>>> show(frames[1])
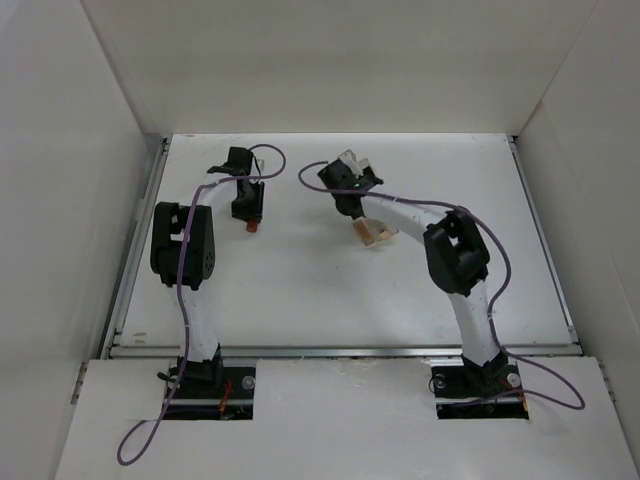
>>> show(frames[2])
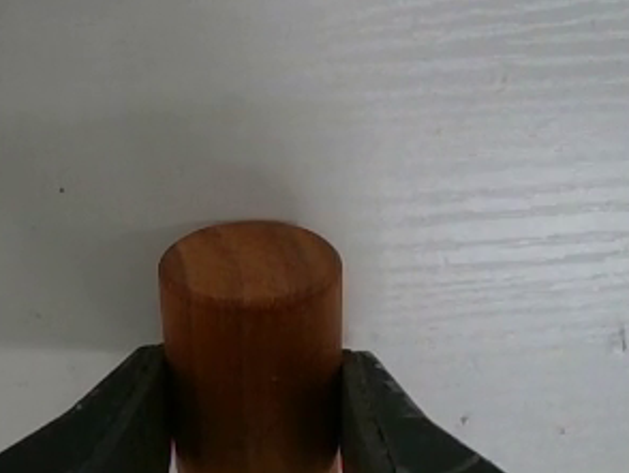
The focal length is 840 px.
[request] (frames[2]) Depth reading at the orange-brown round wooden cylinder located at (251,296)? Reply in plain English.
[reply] Roughly 12.2 cm.
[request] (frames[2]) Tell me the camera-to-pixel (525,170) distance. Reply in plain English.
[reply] It's 14.4 cm away.
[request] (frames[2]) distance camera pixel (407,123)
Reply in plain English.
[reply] 13.8 cm or so.
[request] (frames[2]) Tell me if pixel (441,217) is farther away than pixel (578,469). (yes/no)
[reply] no
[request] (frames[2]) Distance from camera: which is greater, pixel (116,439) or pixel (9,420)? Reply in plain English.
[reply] Pixel (9,420), by depth.
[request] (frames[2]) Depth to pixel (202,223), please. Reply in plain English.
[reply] Approximately 14.4 cm.
